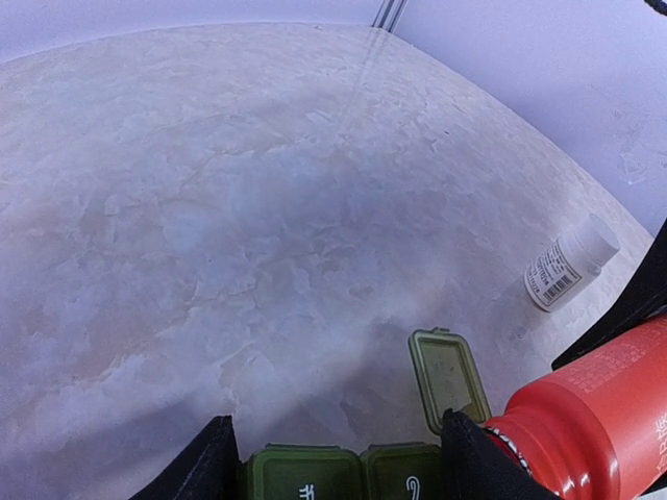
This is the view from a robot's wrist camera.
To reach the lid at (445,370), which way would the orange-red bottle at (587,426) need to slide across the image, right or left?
left
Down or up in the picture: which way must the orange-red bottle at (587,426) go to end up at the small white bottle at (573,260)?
up
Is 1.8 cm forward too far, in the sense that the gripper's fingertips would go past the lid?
no
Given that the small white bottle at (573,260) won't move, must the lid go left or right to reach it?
right
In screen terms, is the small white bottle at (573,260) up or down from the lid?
up
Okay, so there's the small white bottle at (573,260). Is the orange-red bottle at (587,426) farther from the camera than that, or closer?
closer
